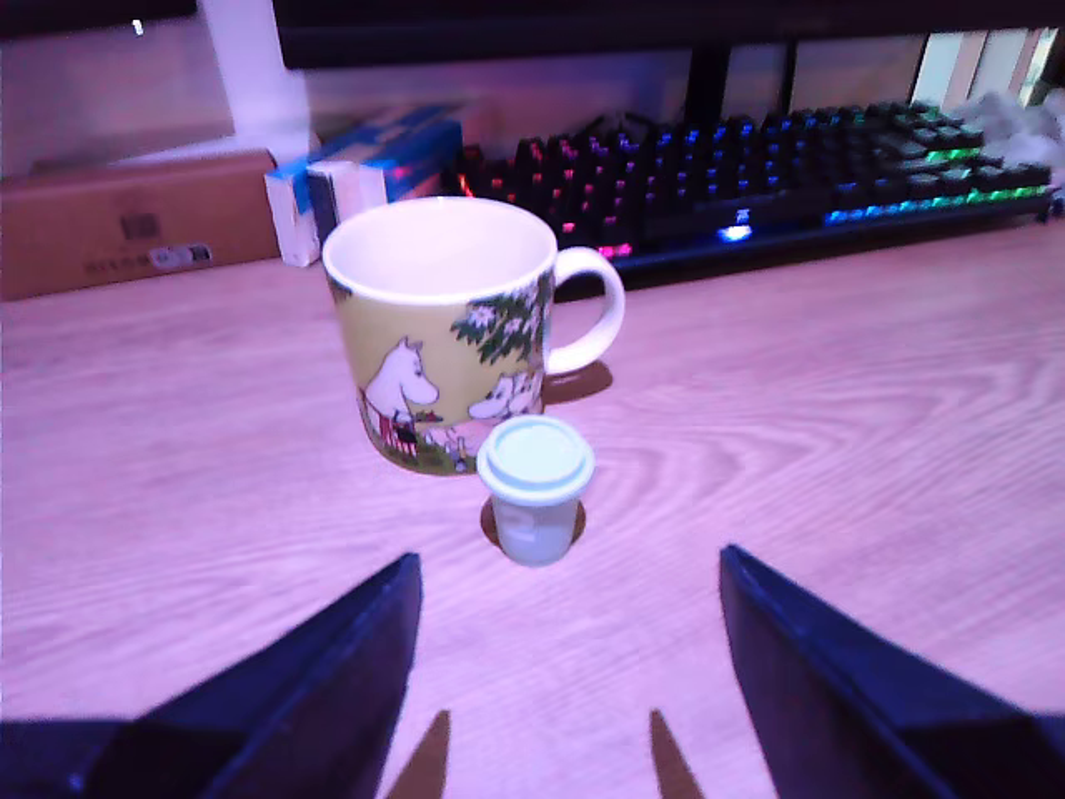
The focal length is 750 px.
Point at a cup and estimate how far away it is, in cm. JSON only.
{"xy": [441, 325], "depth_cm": 23.8}
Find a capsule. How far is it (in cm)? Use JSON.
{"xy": [533, 490], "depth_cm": 22.4}
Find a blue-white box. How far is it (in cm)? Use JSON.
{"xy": [358, 167], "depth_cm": 40.8}
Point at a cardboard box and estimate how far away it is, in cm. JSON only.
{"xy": [135, 218], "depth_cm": 38.9}
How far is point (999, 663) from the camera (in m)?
0.220
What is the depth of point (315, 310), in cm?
38.4
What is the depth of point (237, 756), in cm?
7.0
